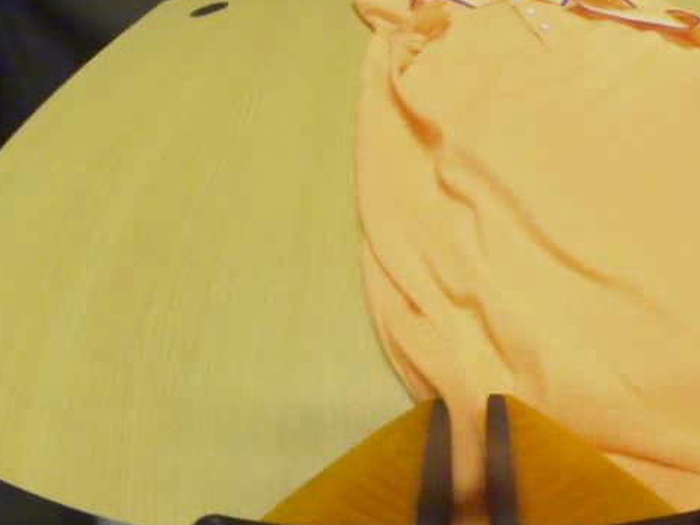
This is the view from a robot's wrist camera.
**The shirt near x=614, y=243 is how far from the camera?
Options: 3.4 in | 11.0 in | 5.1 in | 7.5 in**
7.5 in

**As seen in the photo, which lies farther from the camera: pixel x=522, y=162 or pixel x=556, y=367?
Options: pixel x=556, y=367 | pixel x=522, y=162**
pixel x=522, y=162

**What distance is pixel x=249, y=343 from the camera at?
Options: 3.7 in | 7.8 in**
7.8 in

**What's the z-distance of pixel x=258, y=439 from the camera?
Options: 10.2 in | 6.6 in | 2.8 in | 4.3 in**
6.6 in

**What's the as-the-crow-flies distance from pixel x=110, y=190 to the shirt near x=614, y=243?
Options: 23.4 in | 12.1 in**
12.1 in

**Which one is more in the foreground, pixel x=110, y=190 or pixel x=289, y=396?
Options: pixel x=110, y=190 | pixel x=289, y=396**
pixel x=289, y=396

